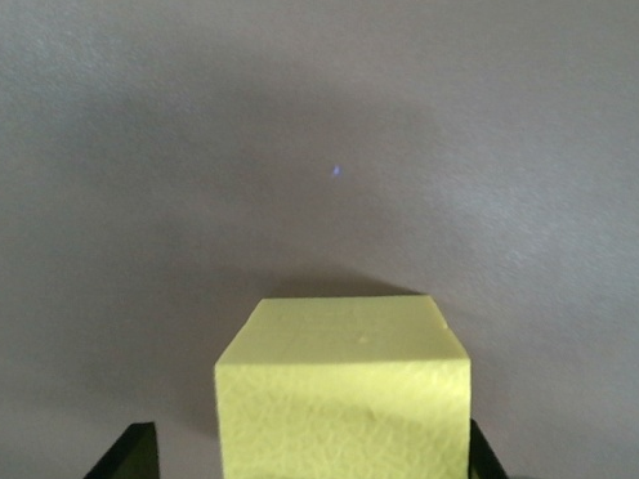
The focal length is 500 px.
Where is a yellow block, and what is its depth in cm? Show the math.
Position in the image: (343, 393)
Edge pixels: (220, 425), (468, 425)
Size in pixels = 468 - 220 = 248 px
Actual size ~ 5.7 cm
Distance from the camera = focal length * actual size / size in pixels = 500 * 5.7 / 248 = 11.5 cm
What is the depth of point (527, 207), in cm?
16.6
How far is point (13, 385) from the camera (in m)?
0.183
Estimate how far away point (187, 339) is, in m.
0.178
